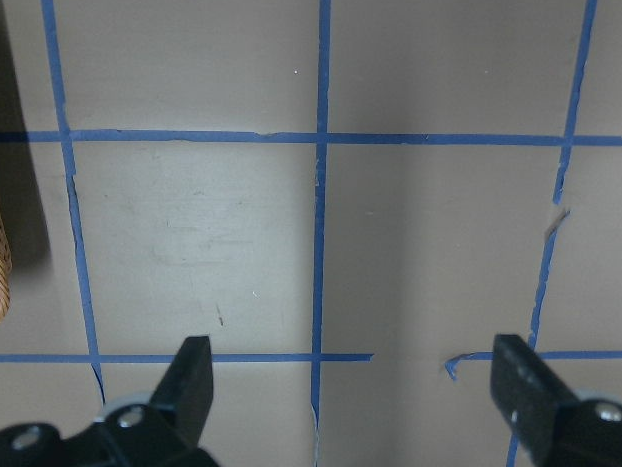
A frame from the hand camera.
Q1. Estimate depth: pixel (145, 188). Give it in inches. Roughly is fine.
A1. 18 in.

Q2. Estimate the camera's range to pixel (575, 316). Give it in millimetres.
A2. 498 mm.

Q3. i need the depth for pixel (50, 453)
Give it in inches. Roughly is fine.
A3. 4 in.

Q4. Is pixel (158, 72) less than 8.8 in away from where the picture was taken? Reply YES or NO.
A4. NO.

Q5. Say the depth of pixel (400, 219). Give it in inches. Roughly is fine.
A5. 18 in.

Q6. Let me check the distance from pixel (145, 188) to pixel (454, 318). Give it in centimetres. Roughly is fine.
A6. 34 cm.

